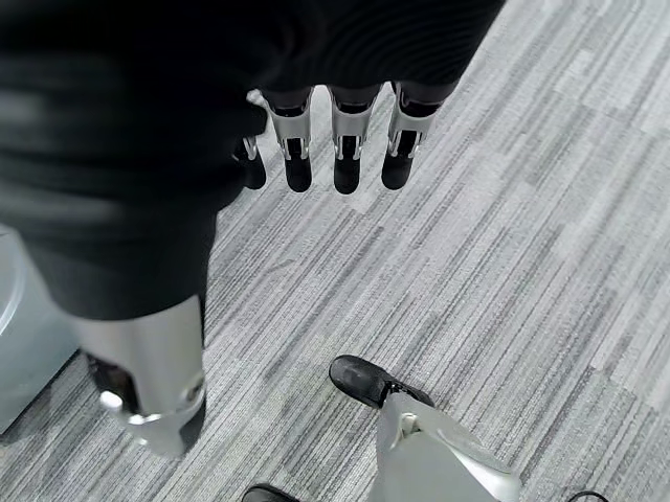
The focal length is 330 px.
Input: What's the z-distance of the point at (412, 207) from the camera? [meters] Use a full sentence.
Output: From where the picture was taken, the point at (412, 207) is about 0.645 m away.
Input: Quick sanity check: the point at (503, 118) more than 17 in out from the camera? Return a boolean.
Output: True
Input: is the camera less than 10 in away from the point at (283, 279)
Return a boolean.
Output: False
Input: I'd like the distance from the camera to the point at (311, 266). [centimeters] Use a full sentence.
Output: Along the camera's viewing axis, the point at (311, 266) is 64.2 cm out.
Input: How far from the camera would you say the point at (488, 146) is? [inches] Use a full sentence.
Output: Looking through the camera, the point at (488, 146) is about 25.8 in away.
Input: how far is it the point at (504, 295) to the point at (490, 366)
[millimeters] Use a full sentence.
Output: A straight line from the point at (504, 295) to the point at (490, 366) would be 129 mm long.
